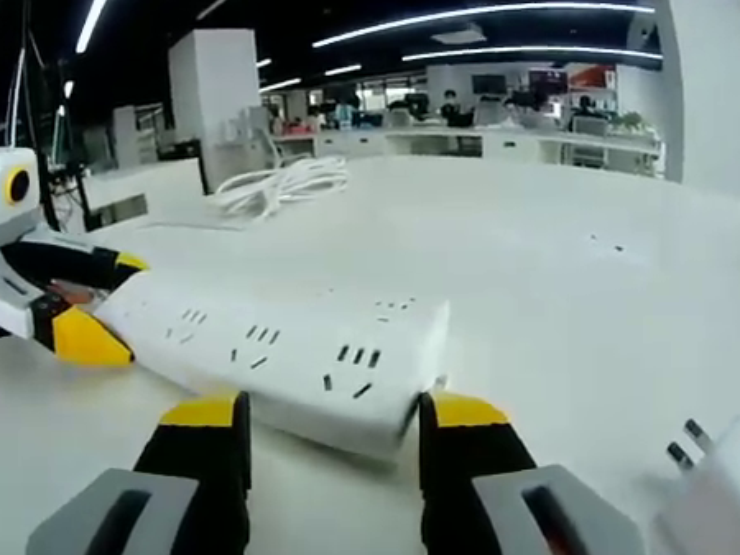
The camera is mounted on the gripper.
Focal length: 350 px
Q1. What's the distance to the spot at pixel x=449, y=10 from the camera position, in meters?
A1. 3.55 m

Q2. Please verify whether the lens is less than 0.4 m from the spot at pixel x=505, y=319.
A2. yep

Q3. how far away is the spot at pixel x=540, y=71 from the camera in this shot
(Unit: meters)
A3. 4.00 m

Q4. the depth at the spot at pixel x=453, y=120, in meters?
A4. 2.82 m

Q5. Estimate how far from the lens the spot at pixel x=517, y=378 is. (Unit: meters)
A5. 0.15 m

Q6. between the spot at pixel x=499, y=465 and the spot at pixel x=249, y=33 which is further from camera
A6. the spot at pixel x=249, y=33

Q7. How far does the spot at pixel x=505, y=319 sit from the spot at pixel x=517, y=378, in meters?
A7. 0.05 m

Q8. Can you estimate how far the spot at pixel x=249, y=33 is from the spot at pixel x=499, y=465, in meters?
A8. 5.56 m

